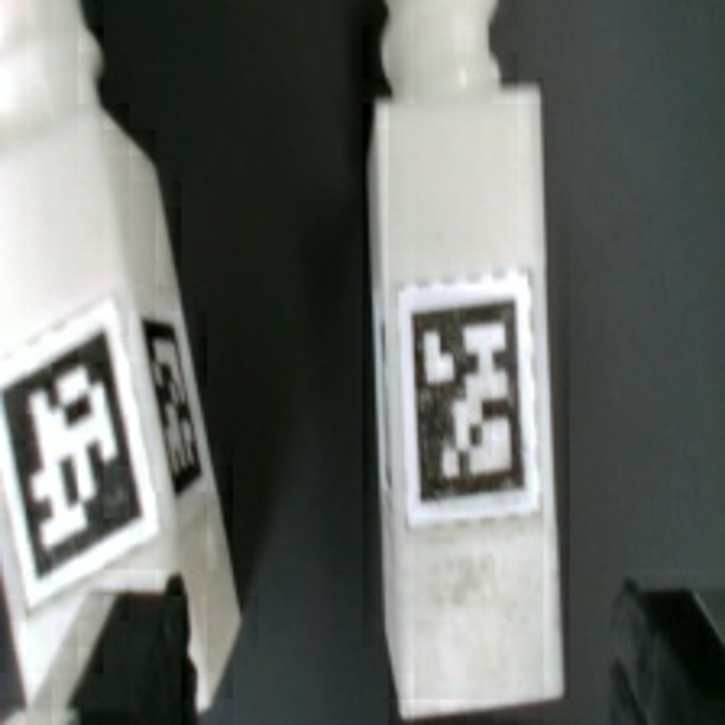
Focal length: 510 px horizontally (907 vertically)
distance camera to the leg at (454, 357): 0.092 m
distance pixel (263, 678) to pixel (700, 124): 0.131 m
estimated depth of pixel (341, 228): 0.122 m
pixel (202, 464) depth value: 0.112 m
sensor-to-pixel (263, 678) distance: 0.119 m
